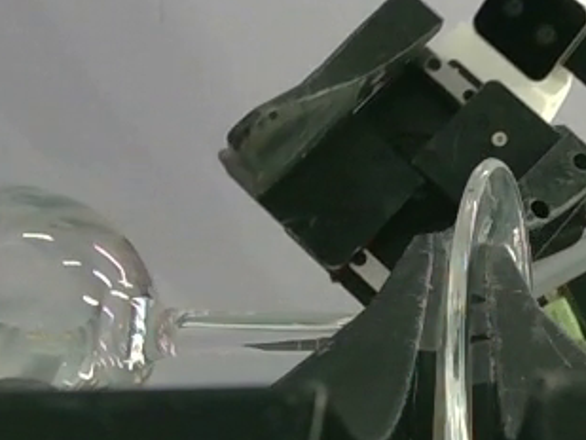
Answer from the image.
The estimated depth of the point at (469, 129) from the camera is 316 mm.
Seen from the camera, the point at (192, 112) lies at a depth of 763 mm.
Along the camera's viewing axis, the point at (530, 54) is 331 mm out.
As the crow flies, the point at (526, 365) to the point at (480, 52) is 275 mm.
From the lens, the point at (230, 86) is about 747 mm away.
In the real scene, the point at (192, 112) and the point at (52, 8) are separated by 141 mm, point to point.
